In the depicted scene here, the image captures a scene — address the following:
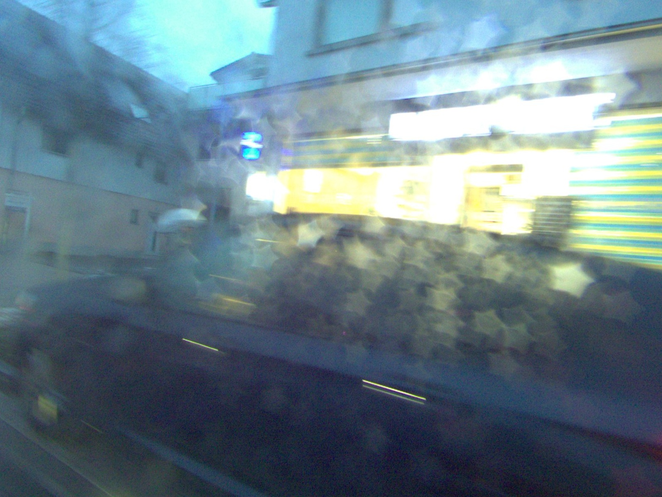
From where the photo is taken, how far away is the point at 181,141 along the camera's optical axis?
19.7 feet

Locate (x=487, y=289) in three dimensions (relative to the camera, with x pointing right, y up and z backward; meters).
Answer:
(0.59, -0.15, -1.57)

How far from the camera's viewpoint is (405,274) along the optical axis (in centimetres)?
176

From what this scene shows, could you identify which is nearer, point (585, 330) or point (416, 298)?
point (585, 330)

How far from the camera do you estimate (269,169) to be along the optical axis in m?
7.55

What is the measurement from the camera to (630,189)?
4831 millimetres

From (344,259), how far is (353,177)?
719cm

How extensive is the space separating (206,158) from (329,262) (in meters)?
20.3

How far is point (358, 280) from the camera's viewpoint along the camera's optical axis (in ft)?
6.09

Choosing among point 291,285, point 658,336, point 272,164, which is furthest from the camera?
point 272,164

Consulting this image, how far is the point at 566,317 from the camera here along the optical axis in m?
1.45

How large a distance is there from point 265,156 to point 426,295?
6.40 metres

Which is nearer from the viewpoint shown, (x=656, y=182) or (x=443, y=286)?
(x=443, y=286)

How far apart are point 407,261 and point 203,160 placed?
68.2ft

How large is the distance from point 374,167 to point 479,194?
15.4 feet

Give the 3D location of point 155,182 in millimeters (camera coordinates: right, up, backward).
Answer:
(-8562, 3063, -19603)

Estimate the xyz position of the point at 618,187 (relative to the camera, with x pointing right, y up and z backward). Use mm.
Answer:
(3344, 678, -4921)

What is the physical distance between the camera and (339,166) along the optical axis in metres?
6.91

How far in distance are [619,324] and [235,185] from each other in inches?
761

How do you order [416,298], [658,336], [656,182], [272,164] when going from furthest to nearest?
[272,164] > [656,182] > [416,298] > [658,336]

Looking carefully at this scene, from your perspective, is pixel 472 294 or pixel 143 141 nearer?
pixel 472 294

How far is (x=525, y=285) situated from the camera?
60.9 inches

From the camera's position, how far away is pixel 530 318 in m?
1.52
